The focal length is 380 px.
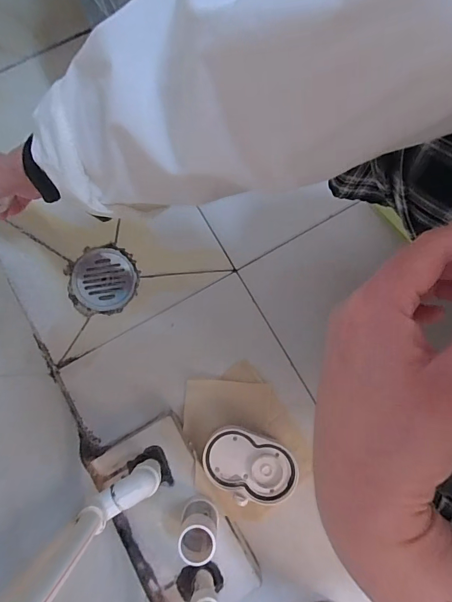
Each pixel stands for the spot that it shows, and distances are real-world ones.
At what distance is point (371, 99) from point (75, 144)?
0.202 m

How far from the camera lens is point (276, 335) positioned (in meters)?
0.571

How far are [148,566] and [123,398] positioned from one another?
0.211 meters

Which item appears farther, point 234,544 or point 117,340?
point 117,340

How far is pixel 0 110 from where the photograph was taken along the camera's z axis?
2.103ft

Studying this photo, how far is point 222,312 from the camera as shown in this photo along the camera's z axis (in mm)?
576

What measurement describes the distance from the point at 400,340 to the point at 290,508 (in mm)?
480

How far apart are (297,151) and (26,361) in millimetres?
446

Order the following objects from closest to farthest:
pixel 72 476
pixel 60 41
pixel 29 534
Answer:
pixel 29 534 → pixel 72 476 → pixel 60 41

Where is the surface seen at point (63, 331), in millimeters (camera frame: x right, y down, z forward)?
(-239, 44, 555)

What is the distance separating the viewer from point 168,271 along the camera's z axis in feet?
1.906

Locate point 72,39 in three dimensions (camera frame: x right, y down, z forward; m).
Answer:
(-0.250, -0.426, 0.619)

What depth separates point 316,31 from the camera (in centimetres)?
12.7

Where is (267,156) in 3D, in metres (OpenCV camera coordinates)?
(0.020, -0.071, 0.188)

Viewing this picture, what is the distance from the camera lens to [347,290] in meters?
0.565

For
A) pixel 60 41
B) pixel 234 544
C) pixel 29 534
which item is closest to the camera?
pixel 29 534

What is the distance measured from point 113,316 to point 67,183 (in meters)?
0.313

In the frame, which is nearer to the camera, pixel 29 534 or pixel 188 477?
pixel 29 534

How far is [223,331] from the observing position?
0.571 metres

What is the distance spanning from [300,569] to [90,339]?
43.0 cm

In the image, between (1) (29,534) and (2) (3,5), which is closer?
(1) (29,534)

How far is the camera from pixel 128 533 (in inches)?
18.71

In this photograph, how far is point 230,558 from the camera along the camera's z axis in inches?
18.64
